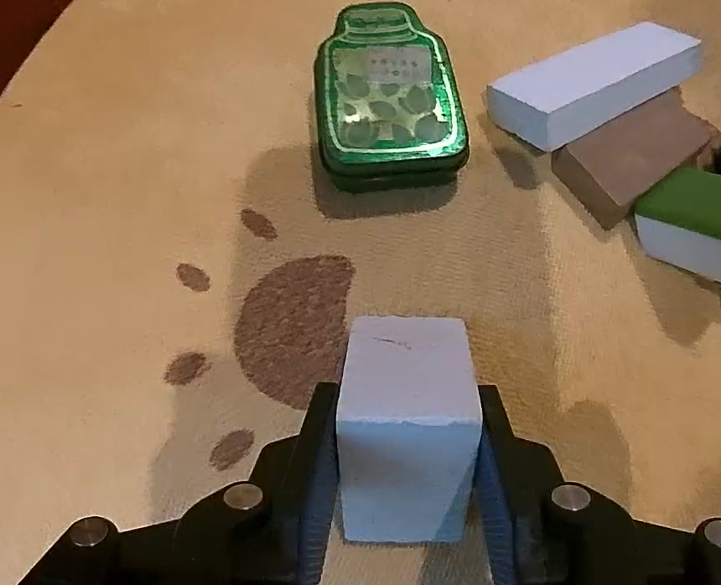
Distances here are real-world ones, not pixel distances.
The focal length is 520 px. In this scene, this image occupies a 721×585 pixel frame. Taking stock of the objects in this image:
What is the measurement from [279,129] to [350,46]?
0.035m

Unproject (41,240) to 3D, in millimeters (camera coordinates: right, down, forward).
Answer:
(-107, -16, 149)

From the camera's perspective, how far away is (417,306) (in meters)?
0.143

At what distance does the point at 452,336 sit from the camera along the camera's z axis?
0.125 metres

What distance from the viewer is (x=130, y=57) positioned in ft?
0.569

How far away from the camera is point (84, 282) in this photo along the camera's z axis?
144 millimetres

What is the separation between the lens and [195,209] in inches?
5.98

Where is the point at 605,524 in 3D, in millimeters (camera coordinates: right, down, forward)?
(36, 36, 66)

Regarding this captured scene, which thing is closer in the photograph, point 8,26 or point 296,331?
point 296,331

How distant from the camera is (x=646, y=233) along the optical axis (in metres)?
0.142

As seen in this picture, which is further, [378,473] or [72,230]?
[72,230]

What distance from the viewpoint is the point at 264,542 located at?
71 mm

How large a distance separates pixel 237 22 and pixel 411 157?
10.0 centimetres

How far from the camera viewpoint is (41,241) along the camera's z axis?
14.8cm

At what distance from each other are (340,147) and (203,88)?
67 millimetres

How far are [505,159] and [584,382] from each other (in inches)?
2.93

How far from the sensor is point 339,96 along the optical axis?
0.468 ft

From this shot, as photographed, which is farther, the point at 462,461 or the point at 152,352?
the point at 152,352

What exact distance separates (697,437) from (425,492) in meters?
0.090

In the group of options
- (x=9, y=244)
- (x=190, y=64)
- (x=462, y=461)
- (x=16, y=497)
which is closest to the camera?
(x=462, y=461)

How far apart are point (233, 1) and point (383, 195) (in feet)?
0.363

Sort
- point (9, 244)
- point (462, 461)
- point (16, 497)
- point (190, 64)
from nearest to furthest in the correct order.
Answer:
point (462, 461) < point (16, 497) < point (9, 244) < point (190, 64)

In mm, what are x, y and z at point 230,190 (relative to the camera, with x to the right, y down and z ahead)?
(-40, -31, 154)
